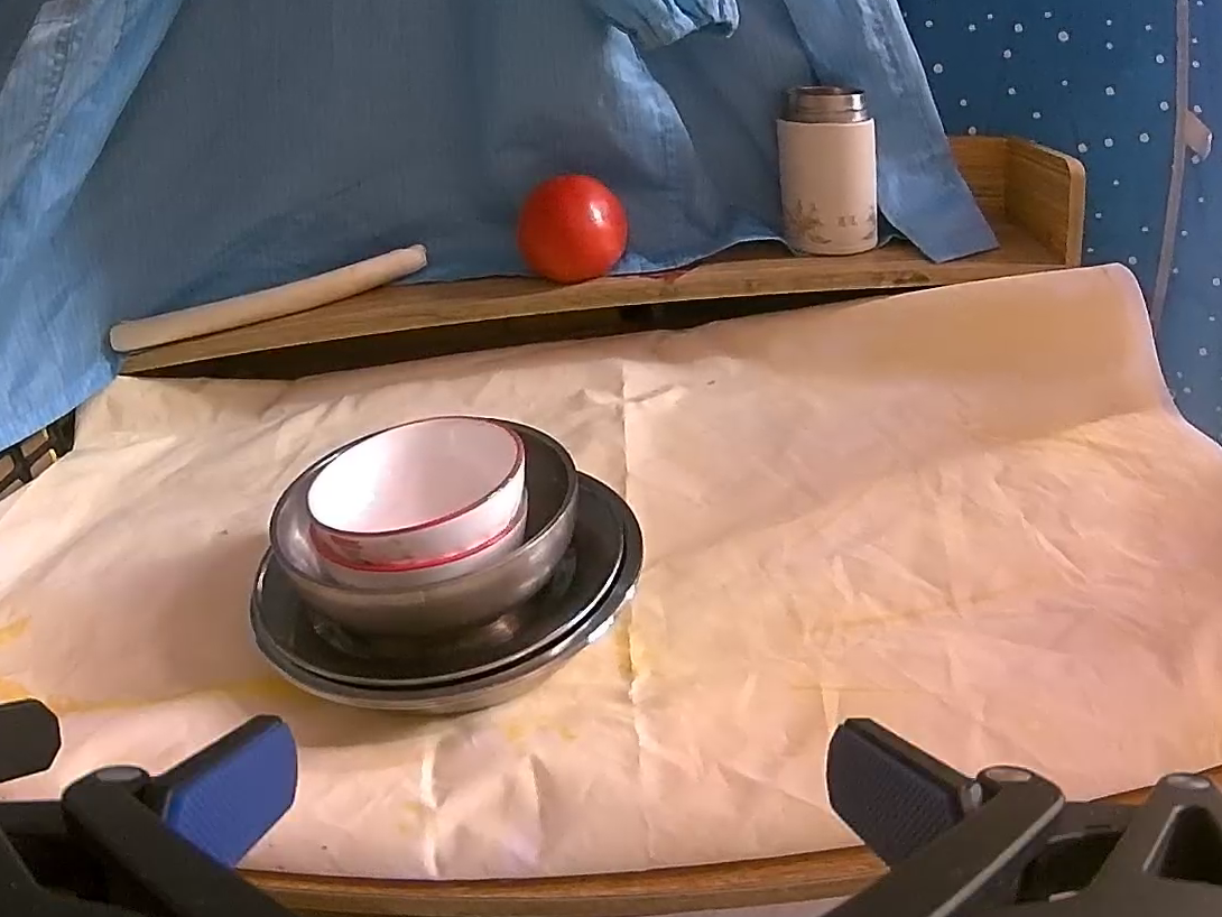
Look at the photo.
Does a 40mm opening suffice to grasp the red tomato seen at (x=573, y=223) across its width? no
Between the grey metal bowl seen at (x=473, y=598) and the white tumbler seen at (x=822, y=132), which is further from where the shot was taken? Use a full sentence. Ranking the white tumbler seen at (x=822, y=132) and the grey metal bowl seen at (x=473, y=598) by depth, the farther comes out as the white tumbler.
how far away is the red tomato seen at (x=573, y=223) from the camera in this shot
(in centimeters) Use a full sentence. From the lens, the red tomato seen at (x=573, y=223) is about 49.2cm away.
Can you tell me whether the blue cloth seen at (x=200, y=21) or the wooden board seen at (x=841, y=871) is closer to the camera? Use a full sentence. When the blue cloth seen at (x=200, y=21) and the wooden board seen at (x=841, y=871) are compared by distance to the camera, the closer is the wooden board.
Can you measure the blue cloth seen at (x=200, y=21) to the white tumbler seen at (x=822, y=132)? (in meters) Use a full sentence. The 3D distance between the blue cloth seen at (x=200, y=21) and the white tumbler seen at (x=822, y=132) comes to 0.427m.
